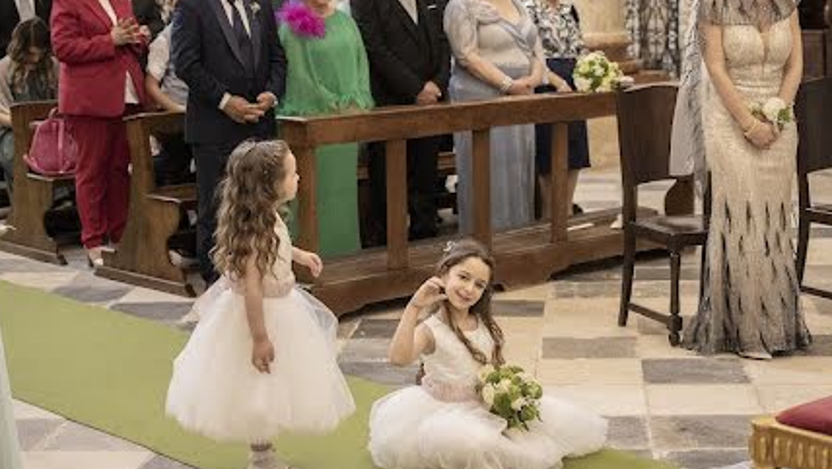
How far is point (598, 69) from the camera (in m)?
8.250
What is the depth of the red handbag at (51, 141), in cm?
893.8
